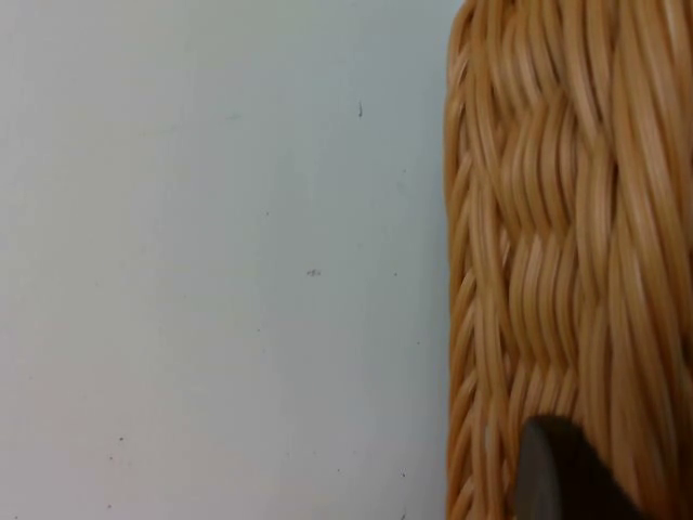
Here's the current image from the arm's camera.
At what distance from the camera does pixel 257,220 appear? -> 26.1 cm.
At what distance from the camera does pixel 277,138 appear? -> 26.6 cm.
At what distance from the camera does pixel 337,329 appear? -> 27.9 cm.
